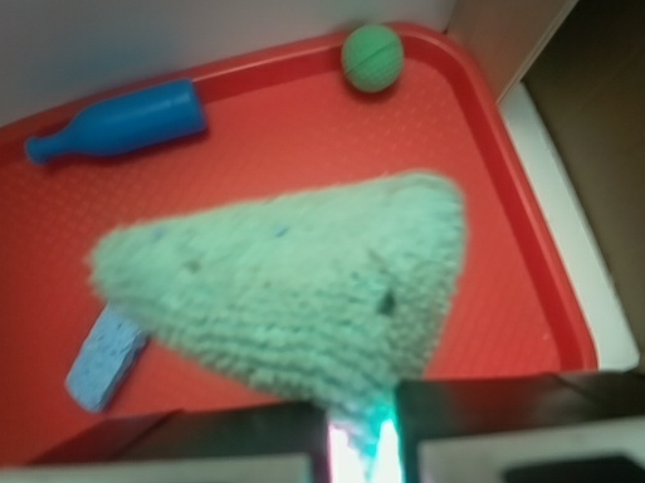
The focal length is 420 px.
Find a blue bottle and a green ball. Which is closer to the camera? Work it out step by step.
Blue bottle: pixel (117, 121), depth ~ 25.3 cm
Green ball: pixel (371, 57), depth ~ 27.9 cm
Depths: 25.3 < 27.9
Closer: blue bottle
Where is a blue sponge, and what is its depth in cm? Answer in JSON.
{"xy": [104, 360], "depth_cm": 23.7}
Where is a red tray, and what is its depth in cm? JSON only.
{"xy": [541, 271], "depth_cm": 29.3}
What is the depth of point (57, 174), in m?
0.268
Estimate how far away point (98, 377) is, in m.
0.235
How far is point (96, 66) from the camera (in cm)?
24.9
